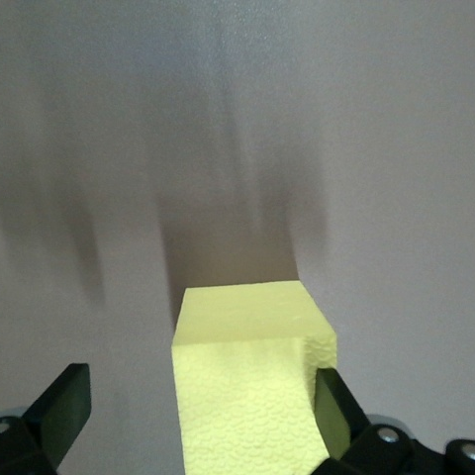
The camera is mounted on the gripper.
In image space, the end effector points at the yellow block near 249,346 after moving up.
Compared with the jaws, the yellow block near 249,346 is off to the right.
